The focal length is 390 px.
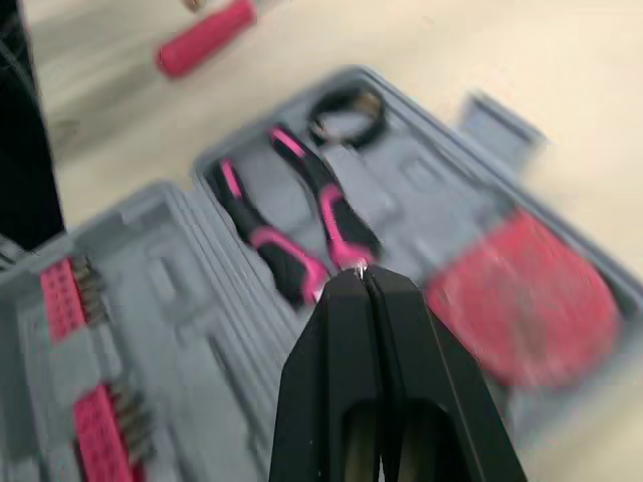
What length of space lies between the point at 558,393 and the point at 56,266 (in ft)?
0.779

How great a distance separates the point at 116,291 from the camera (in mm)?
204

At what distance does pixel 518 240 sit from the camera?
0.524 feet

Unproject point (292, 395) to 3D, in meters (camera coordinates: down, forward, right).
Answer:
(0.024, 0.062, -0.005)

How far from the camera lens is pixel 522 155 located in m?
0.171

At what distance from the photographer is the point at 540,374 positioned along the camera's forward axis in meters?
0.131

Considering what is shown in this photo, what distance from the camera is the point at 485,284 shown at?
154 millimetres

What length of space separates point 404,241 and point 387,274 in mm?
101

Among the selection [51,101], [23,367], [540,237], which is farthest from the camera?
[51,101]

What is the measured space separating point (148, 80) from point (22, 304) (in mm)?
205

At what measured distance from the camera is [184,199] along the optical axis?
0.215m

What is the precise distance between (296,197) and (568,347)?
141 millimetres

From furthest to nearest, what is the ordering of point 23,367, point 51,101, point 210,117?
point 51,101 → point 210,117 → point 23,367

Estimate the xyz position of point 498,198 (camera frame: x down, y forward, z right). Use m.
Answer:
(-0.020, 0.176, 0.079)

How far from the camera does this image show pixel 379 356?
0.064m

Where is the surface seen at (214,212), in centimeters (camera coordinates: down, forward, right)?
(-1.6, 21.0, -5.8)

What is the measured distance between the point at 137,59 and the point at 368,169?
0.263m

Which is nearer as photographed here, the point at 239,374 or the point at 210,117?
the point at 239,374

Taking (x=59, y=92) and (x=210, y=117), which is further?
(x=59, y=92)

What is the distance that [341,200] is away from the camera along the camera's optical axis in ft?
0.627

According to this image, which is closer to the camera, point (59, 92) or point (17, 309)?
point (17, 309)

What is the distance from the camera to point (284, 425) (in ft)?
0.190

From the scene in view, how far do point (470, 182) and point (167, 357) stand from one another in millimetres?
163
